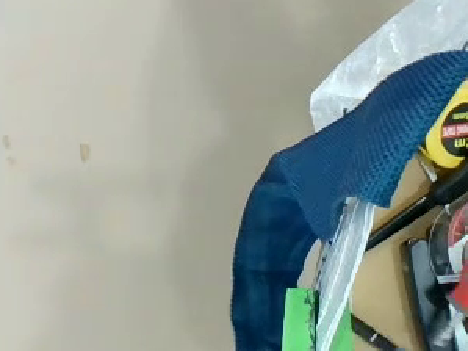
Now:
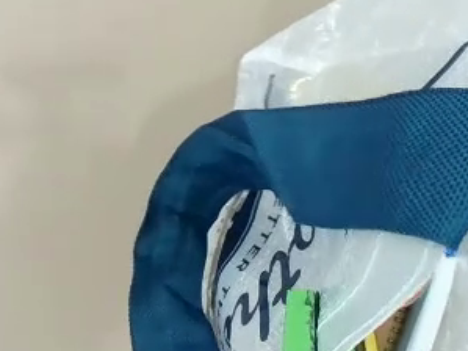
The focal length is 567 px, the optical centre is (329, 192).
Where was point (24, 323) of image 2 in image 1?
out of view
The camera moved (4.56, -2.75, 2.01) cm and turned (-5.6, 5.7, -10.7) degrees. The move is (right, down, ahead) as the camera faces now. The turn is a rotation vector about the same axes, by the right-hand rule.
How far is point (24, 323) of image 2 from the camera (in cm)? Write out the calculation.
Match in image 1: out of view, so can't triangulate
Depth ≈ 34.0 cm
